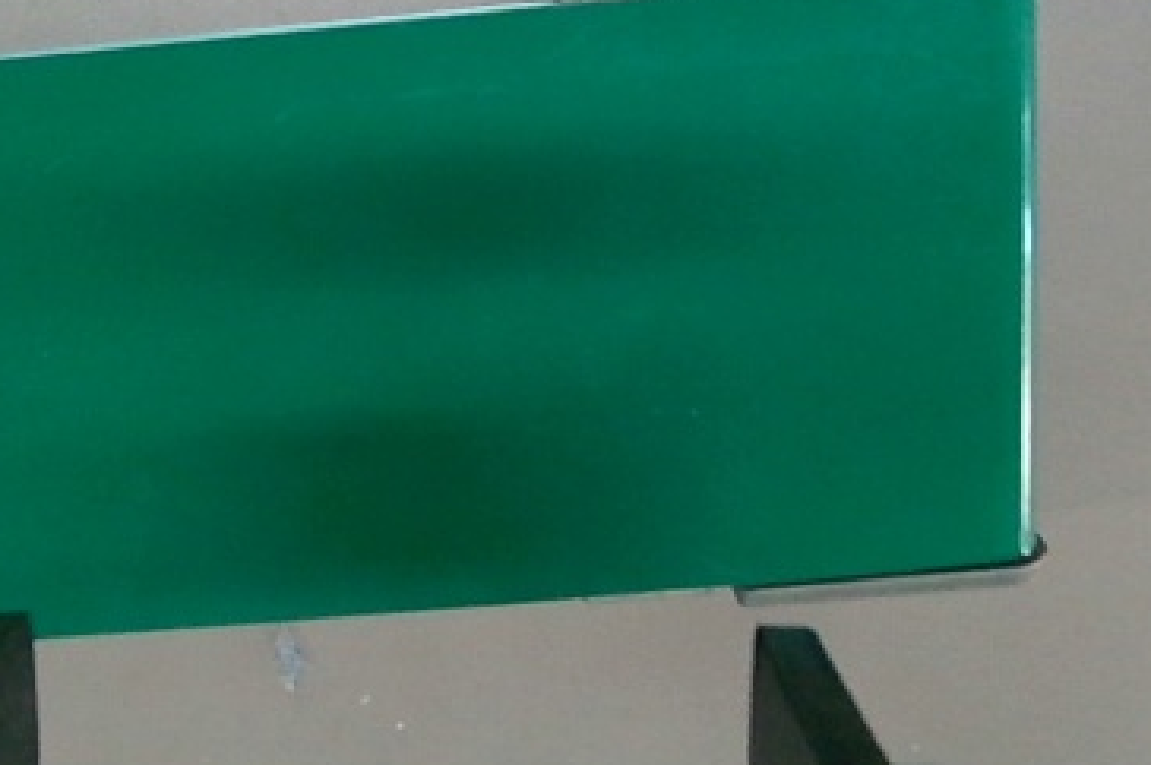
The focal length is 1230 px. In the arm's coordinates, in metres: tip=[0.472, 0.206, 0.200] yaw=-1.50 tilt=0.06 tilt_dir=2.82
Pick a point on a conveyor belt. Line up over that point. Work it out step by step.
Conveyor belt: at (412, 333)
Going straight down, the gripper lands at: (448, 362)
Gap right in the picture ≈ -0.008 m
Gap up in the picture ≈ 0.008 m
Picture right, in the arm's axes = (cos(yaw), sin(yaw)) = (cos(-1.50), sin(-1.50)) = (0.071, -0.997)
Picture up, in the arm's axes = (-sin(yaw), cos(yaw)) = (0.997, 0.071)
Move = gap right × picture right + gap up × picture up = -0.008 × (0.071, -0.997) + 0.008 × (0.997, 0.071) = (0.007, 0.009) m
New position = tip + move = (0.472, 0.206) + (0.007, 0.009) = (0.479, 0.215) m
Length of the move = √(0.007² + 0.009²) = 0.011 m
Lined up before moving (within 0.02 m)? 0.011 < 0.02, so yes
